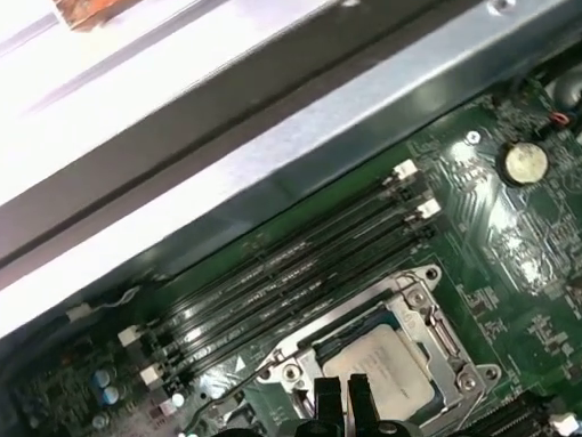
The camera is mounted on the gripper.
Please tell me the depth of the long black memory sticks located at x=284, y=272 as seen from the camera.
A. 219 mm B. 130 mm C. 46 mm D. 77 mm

A

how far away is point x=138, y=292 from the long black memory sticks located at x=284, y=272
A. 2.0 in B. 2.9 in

B

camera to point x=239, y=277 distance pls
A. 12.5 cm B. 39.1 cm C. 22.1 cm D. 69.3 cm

C

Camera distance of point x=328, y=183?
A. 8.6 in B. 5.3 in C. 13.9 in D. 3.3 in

A

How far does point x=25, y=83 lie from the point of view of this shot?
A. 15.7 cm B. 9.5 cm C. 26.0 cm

C

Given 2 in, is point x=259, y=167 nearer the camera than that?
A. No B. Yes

A

